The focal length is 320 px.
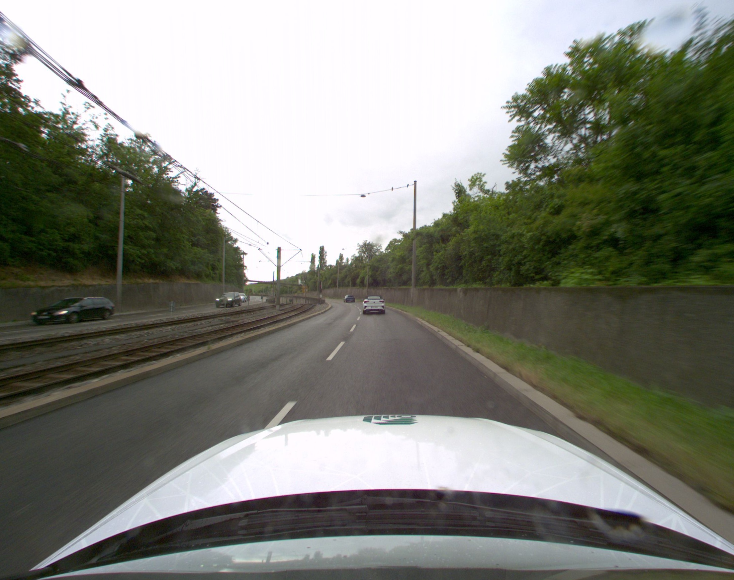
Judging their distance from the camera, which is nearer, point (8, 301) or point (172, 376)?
point (172, 376)

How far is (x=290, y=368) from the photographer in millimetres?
6639

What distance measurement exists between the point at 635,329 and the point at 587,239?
12.3 feet

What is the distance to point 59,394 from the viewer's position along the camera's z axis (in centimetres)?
501

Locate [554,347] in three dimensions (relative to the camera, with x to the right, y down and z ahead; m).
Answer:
(3.79, 1.14, 6.29)

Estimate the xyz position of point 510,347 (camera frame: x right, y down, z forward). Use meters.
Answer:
(2.97, 1.17, 6.48)

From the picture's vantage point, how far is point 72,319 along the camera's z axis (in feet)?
65.0

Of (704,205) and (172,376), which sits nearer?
(704,205)

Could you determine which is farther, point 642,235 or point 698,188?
point 642,235

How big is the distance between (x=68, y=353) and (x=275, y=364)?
21.3 feet

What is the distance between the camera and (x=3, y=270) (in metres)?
21.2

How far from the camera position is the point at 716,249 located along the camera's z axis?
4501mm

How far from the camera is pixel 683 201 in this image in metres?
5.00

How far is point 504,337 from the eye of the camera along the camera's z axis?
842cm

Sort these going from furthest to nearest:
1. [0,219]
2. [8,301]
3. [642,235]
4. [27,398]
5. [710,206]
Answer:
[0,219] > [8,301] > [642,235] > [27,398] > [710,206]

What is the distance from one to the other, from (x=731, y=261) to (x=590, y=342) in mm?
2061

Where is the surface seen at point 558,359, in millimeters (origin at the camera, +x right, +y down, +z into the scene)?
(3227, 1150, 5252)

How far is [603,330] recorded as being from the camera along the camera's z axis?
494 cm

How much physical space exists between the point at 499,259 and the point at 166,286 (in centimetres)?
3663

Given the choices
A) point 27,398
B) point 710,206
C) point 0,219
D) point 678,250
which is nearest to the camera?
point 710,206

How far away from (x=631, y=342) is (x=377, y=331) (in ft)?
30.9

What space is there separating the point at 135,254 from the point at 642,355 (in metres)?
36.2

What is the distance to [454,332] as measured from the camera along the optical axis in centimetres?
1019
